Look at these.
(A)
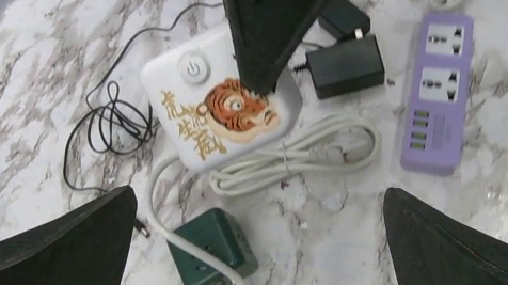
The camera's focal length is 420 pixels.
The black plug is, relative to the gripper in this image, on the right.
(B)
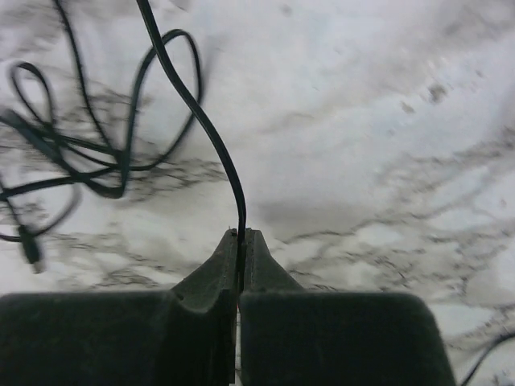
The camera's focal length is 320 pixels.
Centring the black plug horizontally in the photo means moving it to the right.
